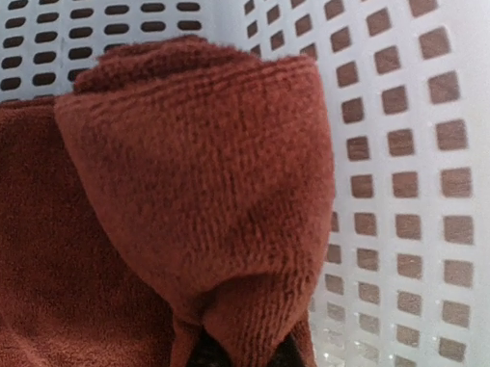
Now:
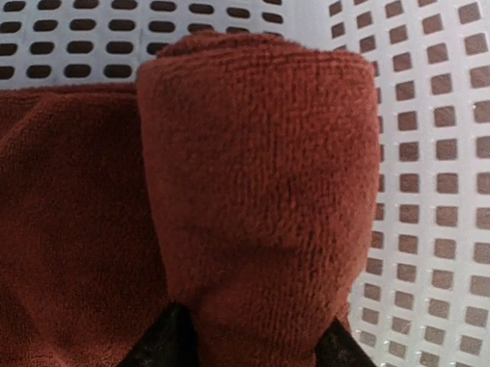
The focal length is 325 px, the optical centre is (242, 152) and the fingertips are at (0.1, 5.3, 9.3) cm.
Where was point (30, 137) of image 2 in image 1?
out of view
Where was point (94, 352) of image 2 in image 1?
[54, 341]
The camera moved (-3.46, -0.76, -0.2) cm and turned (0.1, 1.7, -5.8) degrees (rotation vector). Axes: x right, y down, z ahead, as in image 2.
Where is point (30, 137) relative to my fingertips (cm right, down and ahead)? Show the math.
In image 1: out of view, so can't triangulate
Estimated depth ~ 9.7 cm
Right of the camera ~ -7.4 cm
Down from the camera ~ -0.5 cm
Offset = (right, down, depth) - fingertips = (-7.4, -0.5, 9.7) - (0.1, 5.3, 9.3) = (-7.5, -5.8, 0.4) cm
Would the fingertips close on that exact spot? no
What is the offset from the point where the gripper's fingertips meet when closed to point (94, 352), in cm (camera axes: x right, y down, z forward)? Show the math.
In image 1: (54, 341)
Lens distortion: too large to triangulate
Estimated depth ~ 9.9 cm
Right of the camera ~ -5.7 cm
Down from the camera ~ 7.6 cm
Offset = (right, down, depth) - fingertips = (-5.7, 7.6, 9.9) - (0.1, 5.3, 9.3) = (-5.8, 2.3, 0.6) cm
Would the fingertips close on that exact spot? no
